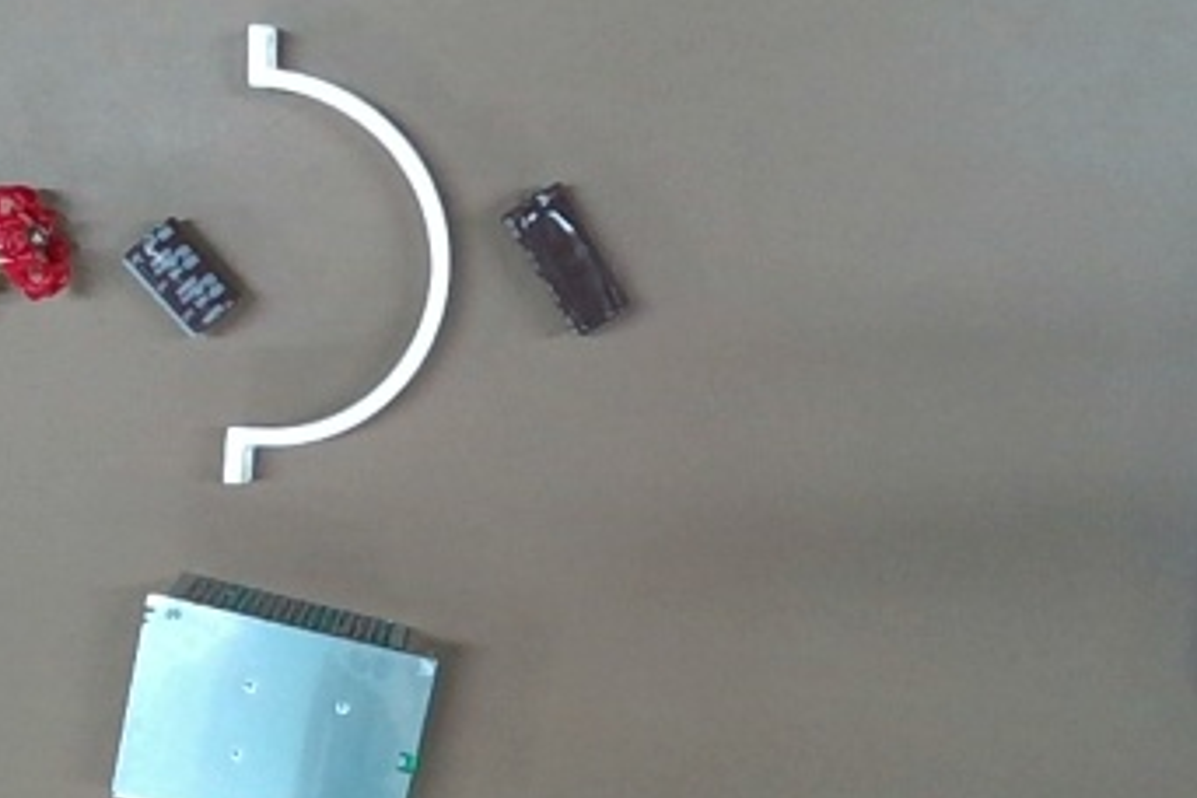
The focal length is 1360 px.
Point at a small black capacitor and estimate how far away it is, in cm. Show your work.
Pixel: (183, 278)
Edge pixels: (144, 233), (230, 320)
Size in the image = sqrt((230 - 144)^2 + (320 - 233)^2) = 122 px
True size: about 5.2 cm
Depth = focal length * true size / size in the image = 1360 * 5.2 / 122 = 58.0 cm
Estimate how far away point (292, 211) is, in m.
0.600
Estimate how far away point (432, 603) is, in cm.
62.6
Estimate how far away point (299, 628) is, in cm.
59.2
